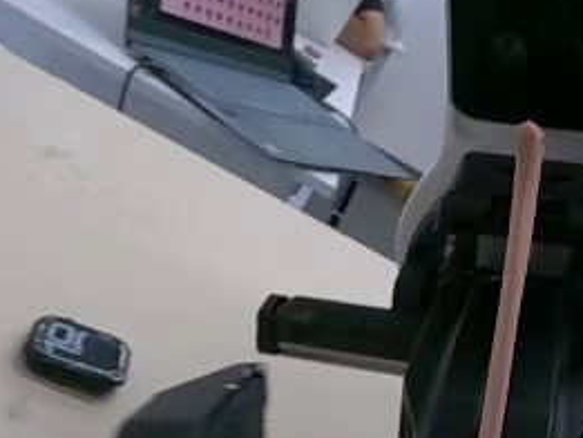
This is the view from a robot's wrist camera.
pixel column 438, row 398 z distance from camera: 138 millimeters
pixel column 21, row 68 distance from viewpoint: 689 millimeters
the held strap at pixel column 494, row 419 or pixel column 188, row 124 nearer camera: The held strap at pixel column 494, row 419
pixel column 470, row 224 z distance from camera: 179 millimeters
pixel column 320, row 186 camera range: 958 millimeters
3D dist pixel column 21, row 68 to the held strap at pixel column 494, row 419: 627 millimeters
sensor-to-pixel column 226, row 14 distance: 1088 millimeters
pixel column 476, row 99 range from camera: 190 millimeters
